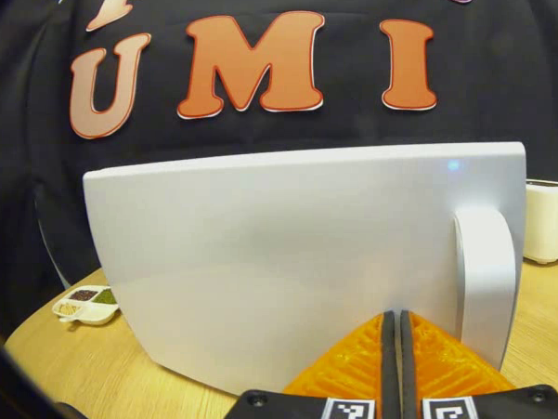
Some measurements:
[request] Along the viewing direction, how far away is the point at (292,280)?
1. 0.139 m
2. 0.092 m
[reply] 1. 0.139 m
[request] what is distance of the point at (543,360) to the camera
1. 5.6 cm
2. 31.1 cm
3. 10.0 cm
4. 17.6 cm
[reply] 4. 17.6 cm
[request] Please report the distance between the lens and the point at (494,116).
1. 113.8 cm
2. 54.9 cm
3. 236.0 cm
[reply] 2. 54.9 cm
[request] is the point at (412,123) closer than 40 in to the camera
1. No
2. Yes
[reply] 2. Yes
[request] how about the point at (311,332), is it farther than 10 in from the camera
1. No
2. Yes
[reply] 1. No
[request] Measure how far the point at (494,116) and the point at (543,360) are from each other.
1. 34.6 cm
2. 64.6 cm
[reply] 2. 64.6 cm
